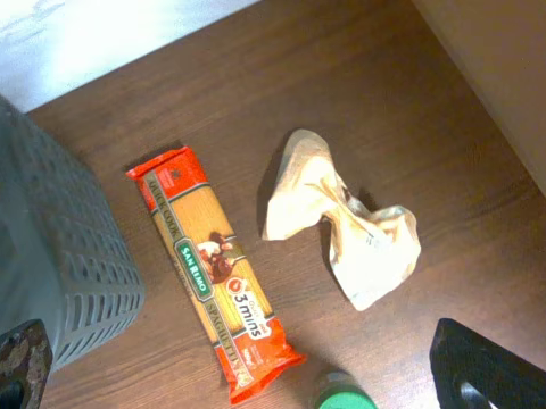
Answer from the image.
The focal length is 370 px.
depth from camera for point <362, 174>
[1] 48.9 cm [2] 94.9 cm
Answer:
1
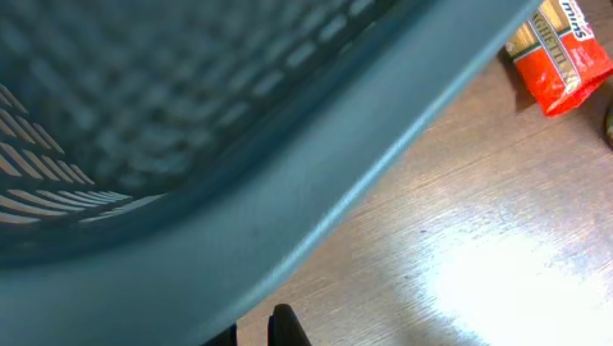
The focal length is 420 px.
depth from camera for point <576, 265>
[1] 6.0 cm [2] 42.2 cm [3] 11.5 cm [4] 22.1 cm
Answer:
2
